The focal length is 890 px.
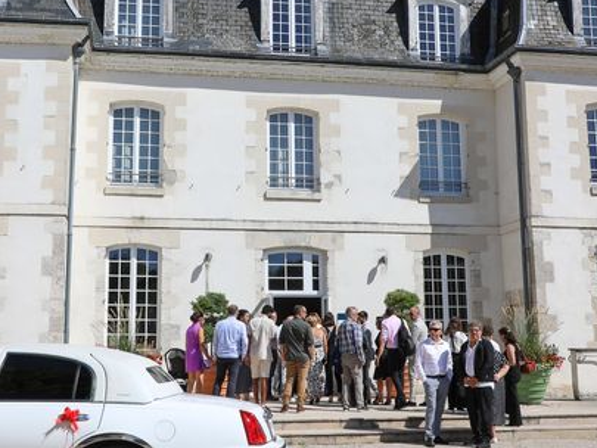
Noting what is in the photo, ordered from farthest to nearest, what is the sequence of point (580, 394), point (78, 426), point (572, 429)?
point (580, 394) > point (572, 429) > point (78, 426)

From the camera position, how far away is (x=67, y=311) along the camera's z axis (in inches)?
565

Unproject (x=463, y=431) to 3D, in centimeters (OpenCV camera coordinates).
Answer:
(212, 267, 1158)

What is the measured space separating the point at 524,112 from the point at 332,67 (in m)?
3.69

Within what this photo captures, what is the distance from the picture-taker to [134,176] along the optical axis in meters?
16.2

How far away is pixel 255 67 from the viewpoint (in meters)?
16.7

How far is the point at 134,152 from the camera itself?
53.6 ft

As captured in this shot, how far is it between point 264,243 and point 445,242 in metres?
3.55

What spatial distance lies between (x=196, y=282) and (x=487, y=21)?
8.01 metres

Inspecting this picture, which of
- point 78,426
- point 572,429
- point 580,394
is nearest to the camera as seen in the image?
point 78,426

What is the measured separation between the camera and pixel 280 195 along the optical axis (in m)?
16.7

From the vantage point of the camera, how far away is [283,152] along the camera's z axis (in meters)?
17.0

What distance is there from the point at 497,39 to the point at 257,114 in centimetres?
516

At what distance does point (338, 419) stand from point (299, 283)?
530cm

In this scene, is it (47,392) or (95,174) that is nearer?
(47,392)

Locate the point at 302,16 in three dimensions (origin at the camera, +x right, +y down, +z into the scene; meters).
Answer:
(0.08, -4.05, 17.28)

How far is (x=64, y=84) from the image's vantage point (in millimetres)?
15058

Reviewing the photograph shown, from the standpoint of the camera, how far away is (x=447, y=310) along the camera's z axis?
56.2 feet

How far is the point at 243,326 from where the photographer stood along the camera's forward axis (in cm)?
1212

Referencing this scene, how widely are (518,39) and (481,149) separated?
2249 millimetres

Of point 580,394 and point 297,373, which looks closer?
point 297,373

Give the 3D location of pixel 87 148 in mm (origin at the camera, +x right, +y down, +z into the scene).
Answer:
(-3832, -1380, 15933)

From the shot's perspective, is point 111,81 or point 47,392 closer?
point 47,392
